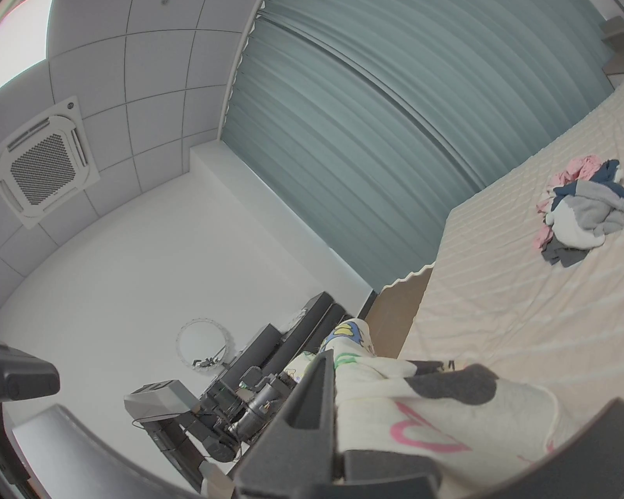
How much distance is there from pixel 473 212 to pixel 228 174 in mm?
2446

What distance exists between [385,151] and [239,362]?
2.076 metres

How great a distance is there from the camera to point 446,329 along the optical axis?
553 mm

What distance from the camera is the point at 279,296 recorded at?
226.5 centimetres

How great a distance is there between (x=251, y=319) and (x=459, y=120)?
2491 mm

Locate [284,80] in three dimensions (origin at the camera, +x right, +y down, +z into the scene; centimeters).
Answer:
(-28.9, -155.0, 151.9)

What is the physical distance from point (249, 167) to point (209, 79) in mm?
1141

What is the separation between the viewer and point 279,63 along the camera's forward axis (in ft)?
4.695

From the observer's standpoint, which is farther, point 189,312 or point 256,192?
point 256,192

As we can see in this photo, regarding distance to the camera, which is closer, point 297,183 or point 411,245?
point 411,245

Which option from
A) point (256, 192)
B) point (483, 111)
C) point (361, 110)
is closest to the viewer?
point (483, 111)

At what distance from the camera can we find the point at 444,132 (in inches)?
42.45

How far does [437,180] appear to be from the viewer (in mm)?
1316

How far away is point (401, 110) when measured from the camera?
116.5 centimetres

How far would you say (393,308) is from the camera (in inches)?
71.66

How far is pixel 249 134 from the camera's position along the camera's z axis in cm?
212.7

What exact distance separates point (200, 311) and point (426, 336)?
78.27 inches

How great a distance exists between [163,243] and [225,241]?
27.81 inches

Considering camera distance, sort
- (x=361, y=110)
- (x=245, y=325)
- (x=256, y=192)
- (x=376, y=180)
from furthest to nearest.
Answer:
1. (x=256, y=192)
2. (x=245, y=325)
3. (x=376, y=180)
4. (x=361, y=110)

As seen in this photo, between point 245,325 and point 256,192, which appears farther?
point 256,192

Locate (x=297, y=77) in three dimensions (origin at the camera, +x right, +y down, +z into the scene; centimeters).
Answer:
(-16.3, -150.4, 144.1)

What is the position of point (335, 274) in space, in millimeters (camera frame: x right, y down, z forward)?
(266, 290, 2266)

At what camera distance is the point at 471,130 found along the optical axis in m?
0.972
